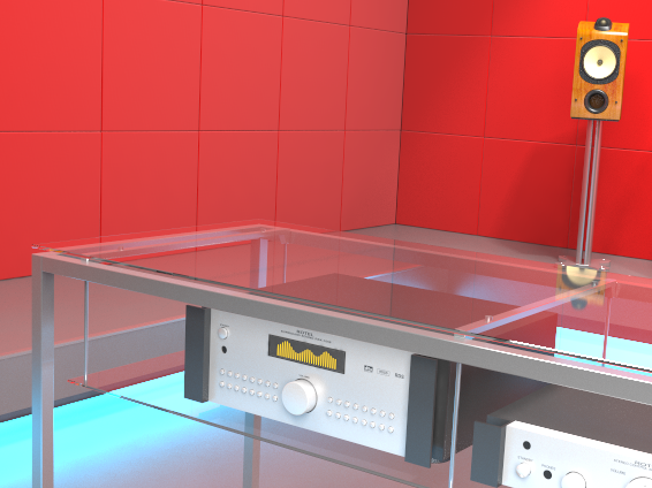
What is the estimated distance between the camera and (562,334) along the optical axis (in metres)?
1.21

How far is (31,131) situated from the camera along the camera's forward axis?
358cm

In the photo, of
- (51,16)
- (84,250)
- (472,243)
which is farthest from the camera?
(472,243)

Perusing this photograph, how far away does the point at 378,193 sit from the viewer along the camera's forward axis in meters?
5.30

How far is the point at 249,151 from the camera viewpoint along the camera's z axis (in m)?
4.46

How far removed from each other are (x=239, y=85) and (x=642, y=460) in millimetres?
3435

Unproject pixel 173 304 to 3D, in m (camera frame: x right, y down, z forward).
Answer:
(-0.48, 0.19, 3.30)

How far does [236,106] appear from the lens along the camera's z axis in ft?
14.3

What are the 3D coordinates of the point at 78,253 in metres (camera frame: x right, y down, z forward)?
(-0.38, 0.02, 1.61)

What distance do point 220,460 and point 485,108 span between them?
9.59ft

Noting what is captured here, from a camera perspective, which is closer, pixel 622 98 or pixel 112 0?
pixel 112 0

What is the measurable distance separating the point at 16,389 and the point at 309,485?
79cm

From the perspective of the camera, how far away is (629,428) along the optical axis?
1233mm

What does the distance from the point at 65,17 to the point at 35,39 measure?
5.8 inches

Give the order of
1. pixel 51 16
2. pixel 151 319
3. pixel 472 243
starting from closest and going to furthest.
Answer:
pixel 151 319 < pixel 51 16 < pixel 472 243

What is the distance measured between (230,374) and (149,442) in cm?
135

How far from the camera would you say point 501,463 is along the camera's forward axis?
123 cm

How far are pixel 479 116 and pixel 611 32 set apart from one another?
110cm

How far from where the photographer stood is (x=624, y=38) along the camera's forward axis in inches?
161

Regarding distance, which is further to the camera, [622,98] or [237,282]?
[622,98]

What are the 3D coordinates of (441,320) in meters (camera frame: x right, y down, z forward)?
(0.14, 0.09, 1.26)

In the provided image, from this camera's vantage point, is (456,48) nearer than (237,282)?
No

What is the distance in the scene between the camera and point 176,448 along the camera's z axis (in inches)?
107
